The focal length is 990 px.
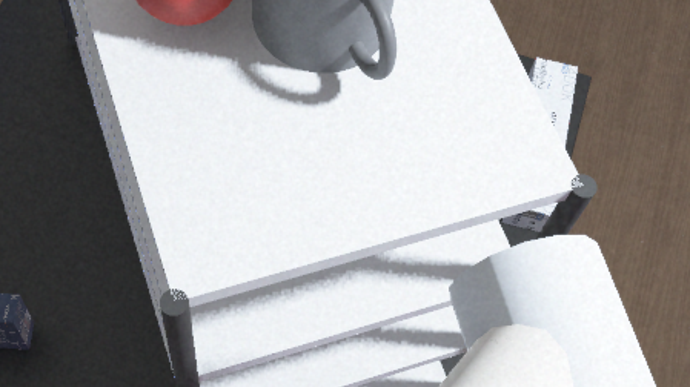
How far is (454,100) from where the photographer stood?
2.014 feet

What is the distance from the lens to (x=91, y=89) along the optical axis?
1.078m

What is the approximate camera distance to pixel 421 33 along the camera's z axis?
636mm

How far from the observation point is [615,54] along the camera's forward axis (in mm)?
2209

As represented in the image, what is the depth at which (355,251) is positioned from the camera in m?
0.559

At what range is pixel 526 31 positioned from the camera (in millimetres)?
2217

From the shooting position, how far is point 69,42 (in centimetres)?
111.9

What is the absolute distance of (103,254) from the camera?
39.43 inches

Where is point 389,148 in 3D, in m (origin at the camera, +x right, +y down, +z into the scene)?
(0.027, -0.027, 0.593)

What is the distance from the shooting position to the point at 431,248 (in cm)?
71.8
